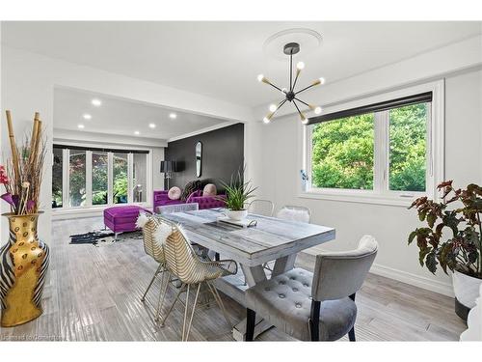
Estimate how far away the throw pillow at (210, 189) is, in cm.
532.0
